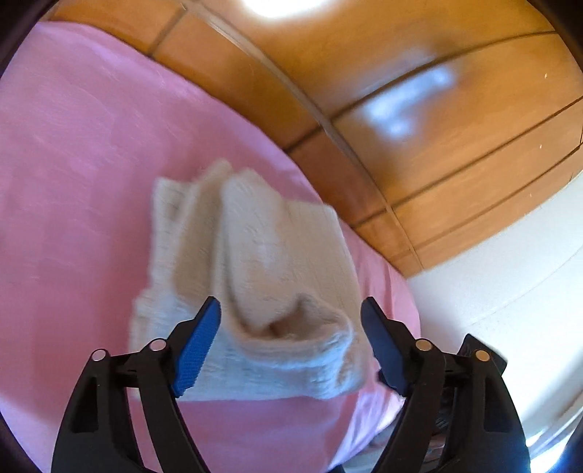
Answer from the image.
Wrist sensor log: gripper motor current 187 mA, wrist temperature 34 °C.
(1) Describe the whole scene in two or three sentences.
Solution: The view looks past a two-fingered gripper at a rumpled piece of pale fabric on a pink, cloth-like surface. Behind it is a glossy brown wooden piece of furniture with panel lines, and a pale area shows at the lower right. The view is tilted, so the furniture runs diagonally across the upper right.
(2) I'd like to know the distance between the wooden wardrobe at (x=418, y=108) and the spot at pixel (x=252, y=65). In inches, please. Tell me briefly.
Solution: approx 15.2 in
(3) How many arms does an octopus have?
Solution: Eight arms
(4) Is the wooden wardrobe at (x=418, y=108) less than 8.8 in away from where the picture was taken? (Y/N)
Solution: N.
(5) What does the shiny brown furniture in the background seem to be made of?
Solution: It seems to be made of polished or varnished wood.
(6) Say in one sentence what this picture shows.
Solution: A gripper with black and blue fingers is reaching toward a crumpled light grey-beige cloth lying on a pink surface, with shiny brown wooden panels behind it.
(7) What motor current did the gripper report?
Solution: The gripper reported a motor current of 187 mA.
